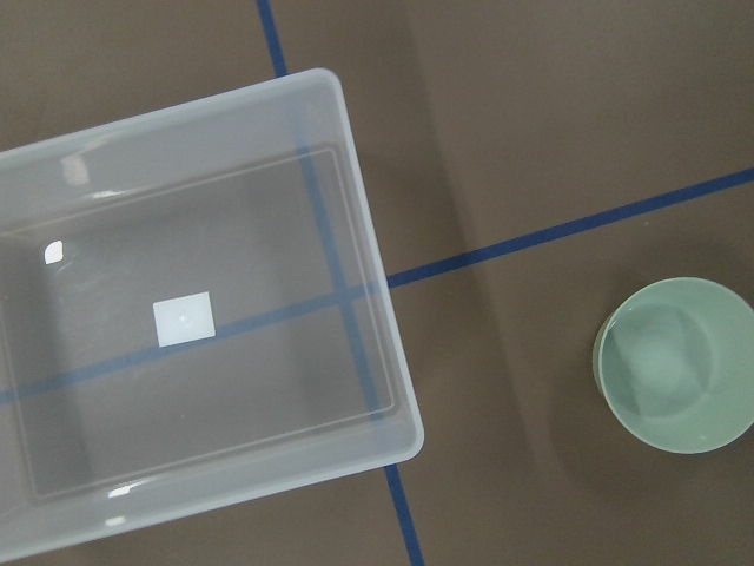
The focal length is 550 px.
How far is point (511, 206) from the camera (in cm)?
43.1
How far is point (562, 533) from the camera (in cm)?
41.2
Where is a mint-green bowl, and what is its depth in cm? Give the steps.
Location: (674, 350)
Opposite edges: (673, 278), (673, 452)
Size in the image = 452 - 278 = 174 px
Real size: about 12.5 cm
Distance = focal length * real size / size in the image = 550 * 12.5 / 174 = 39.5 cm
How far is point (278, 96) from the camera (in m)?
0.352
